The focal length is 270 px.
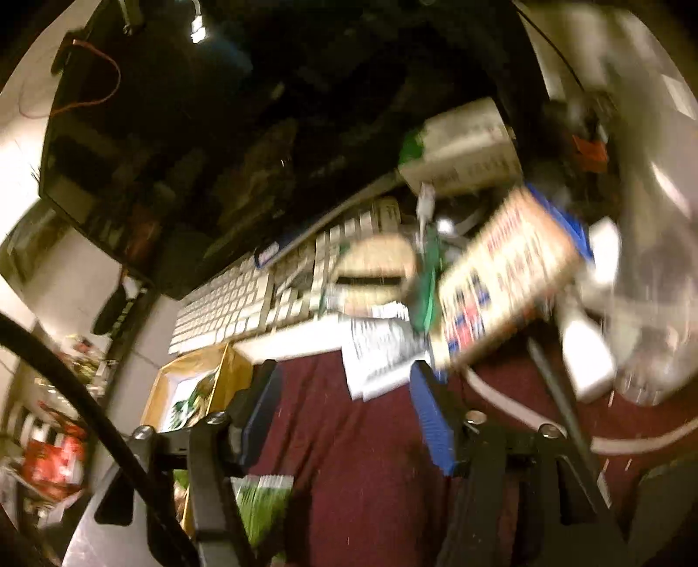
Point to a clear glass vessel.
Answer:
(655, 262)

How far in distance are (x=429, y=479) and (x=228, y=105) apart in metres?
0.346

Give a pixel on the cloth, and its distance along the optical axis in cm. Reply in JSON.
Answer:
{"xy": [349, 458], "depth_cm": 15.7}

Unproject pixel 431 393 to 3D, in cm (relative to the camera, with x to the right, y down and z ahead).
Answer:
(3.1, 3.5, 9.0)

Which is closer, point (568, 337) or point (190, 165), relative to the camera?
point (568, 337)

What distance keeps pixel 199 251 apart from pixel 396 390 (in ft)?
1.171

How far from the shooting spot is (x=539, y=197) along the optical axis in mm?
108

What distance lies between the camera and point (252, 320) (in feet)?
0.962

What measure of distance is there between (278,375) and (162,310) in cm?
118.6

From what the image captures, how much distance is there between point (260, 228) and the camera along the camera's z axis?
0.339 meters

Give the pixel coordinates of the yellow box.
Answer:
[196, 380]

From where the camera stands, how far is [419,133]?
0.690ft

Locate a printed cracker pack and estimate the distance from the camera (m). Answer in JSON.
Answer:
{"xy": [502, 279], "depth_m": 0.121}

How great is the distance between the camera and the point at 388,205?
27.0cm

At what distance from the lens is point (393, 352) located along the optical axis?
0.180 metres

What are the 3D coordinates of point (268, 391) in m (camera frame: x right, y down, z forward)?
(-0.030, 0.037, 0.096)

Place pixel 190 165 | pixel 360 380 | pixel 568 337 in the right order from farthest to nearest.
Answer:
1. pixel 190 165
2. pixel 360 380
3. pixel 568 337

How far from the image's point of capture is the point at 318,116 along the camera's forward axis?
0.218 metres

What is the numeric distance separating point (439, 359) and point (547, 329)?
0.070 m

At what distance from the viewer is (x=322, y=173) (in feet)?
0.896

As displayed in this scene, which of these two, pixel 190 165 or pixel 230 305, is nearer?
pixel 190 165
